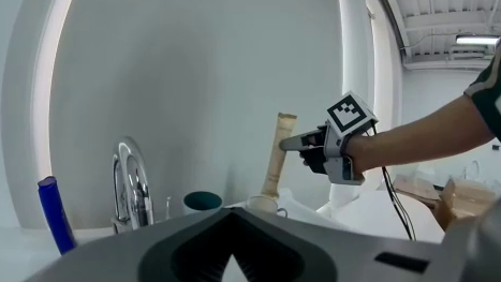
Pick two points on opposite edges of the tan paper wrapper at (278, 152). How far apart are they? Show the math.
True span ≈ 20.8 cm
Endpoints: (268, 197), (288, 114)
Span in the image = sqrt((288 - 268)^2 + (197 - 114)^2) = 85 px
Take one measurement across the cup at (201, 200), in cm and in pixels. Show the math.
True span ≈ 7.2 cm
Endpoints: (183, 204), (219, 197)
Span in the image = sqrt((219 - 183)^2 + (204 - 197)^2) = 37 px
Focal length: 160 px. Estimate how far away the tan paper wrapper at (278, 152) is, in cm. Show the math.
Distance = focal length * true span / span in the image = 160 * 20.8 / 85 = 39.2 cm
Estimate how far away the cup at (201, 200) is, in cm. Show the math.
Distance = focal length * true span / span in the image = 160 * 7.2 / 37 = 31.1 cm
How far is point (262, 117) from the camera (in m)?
0.62
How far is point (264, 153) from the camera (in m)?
0.65
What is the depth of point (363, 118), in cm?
22.5
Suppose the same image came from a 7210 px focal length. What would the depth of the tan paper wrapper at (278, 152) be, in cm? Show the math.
Distance = focal length * true span / span in the image = 7210 * 20.8 / 85 = 1764.3 cm
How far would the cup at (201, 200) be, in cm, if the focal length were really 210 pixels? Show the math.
Distance = focal length * true span / span in the image = 210 * 7.2 / 37 = 40.9 cm
